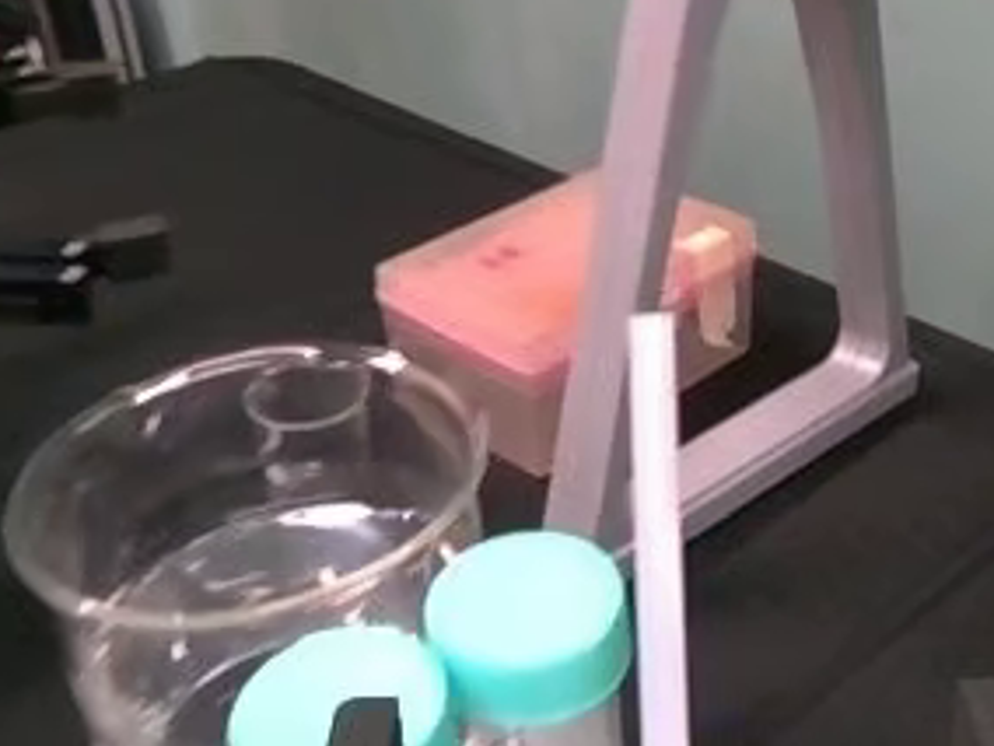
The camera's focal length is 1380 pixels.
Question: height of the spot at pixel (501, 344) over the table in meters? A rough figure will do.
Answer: Its height is 0.05 m.

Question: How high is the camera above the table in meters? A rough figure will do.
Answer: It's 0.28 m up.

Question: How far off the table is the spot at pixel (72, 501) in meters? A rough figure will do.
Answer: It's 0.11 m up.

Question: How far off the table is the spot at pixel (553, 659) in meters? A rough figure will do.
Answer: It's 0.12 m up.

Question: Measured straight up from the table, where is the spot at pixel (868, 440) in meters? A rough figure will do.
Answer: Its height is 0.00 m.

